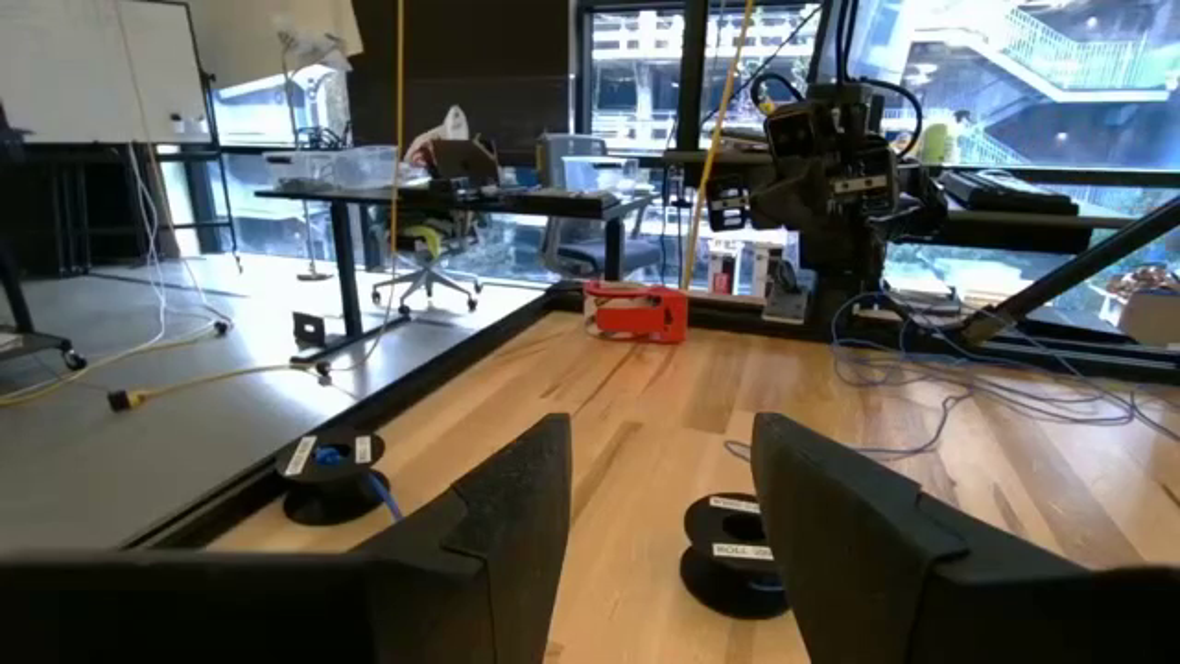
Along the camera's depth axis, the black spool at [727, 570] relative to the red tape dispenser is closer.
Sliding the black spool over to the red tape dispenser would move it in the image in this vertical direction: up.
